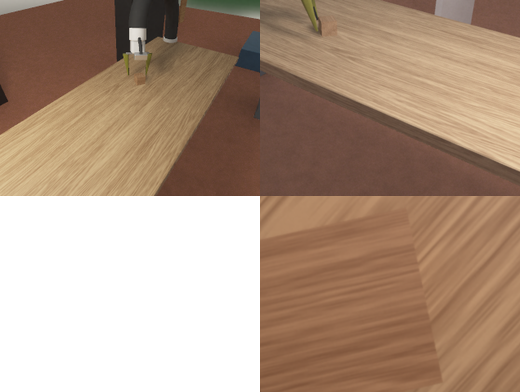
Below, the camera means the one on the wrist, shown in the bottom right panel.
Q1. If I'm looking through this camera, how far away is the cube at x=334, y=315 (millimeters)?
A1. about 88 millimeters

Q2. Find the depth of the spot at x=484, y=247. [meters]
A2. about 0.128 meters

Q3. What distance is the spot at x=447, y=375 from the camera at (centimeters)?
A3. about 13.3 centimeters

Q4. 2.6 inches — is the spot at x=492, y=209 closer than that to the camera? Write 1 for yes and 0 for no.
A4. 0

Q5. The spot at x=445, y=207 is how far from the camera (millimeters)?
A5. about 125 millimeters

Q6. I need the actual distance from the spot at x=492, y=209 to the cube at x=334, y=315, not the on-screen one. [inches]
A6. about 2.5 inches

